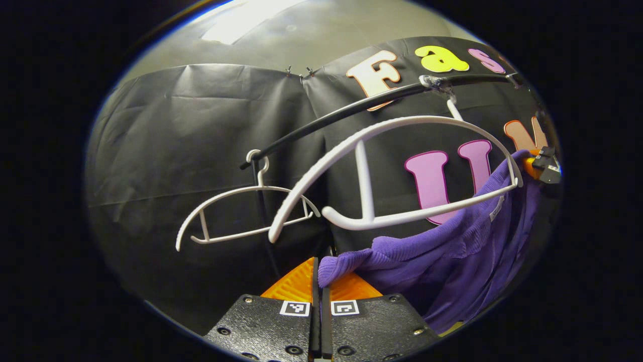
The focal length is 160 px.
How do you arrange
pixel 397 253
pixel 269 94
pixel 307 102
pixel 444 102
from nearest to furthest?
1. pixel 397 253
2. pixel 444 102
3. pixel 269 94
4. pixel 307 102

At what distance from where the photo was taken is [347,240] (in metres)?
0.58

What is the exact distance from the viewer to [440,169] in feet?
1.31

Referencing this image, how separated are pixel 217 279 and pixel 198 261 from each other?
0.07 m

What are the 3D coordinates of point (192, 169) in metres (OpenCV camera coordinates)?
(-0.342, -0.045, 0.323)

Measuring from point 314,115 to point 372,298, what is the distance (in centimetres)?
77.6

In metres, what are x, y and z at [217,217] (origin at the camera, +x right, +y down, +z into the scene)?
(-0.263, 0.097, 0.339)

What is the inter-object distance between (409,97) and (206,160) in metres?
0.69

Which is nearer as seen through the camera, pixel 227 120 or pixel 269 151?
pixel 269 151

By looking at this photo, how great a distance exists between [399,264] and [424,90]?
0.22 meters

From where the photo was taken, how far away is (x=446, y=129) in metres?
0.36

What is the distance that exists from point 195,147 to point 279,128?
0.31 metres

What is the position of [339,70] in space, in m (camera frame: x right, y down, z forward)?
(0.092, -0.665, 0.624)

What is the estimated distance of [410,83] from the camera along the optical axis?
0.41 meters

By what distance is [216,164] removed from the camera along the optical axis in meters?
0.37

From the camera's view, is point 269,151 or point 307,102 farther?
point 307,102

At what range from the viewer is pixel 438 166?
15.87 inches

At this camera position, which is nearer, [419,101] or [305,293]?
[305,293]

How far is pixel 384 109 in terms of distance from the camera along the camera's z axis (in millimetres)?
500

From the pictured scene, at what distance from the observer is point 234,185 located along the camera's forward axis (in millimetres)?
394

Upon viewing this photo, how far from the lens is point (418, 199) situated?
1.485ft

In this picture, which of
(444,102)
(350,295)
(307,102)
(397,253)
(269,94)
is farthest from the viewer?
(307,102)

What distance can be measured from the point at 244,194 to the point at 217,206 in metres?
0.09
